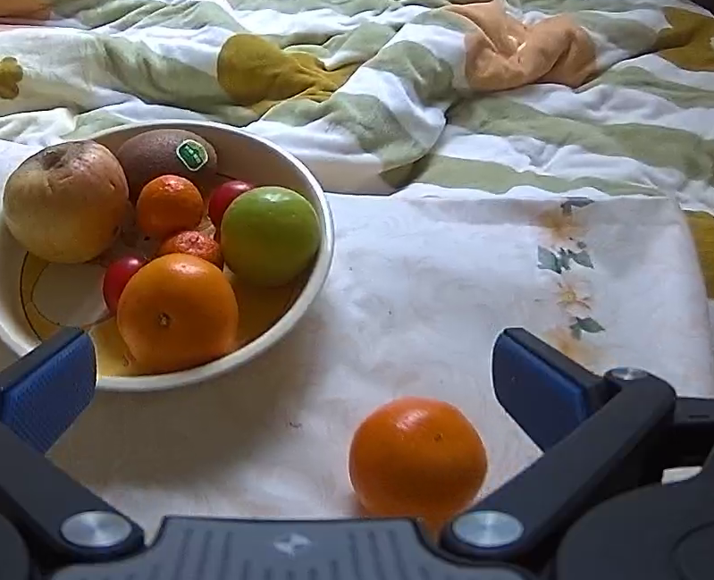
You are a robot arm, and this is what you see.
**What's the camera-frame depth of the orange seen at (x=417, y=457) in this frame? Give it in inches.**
It's 10.4 in away.

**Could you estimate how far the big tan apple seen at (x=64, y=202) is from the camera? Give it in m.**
Roughly 0.312 m.

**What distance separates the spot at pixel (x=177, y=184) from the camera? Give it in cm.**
The camera is 34.1 cm from the spot at pixel (x=177, y=184).

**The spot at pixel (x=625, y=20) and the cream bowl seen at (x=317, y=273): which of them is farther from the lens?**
Looks like the spot at pixel (x=625, y=20).

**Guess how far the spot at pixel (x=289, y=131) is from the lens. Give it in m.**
Around 0.639 m.

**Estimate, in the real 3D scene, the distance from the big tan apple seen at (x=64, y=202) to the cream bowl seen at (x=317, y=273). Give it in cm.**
The distance is about 13.3 cm.

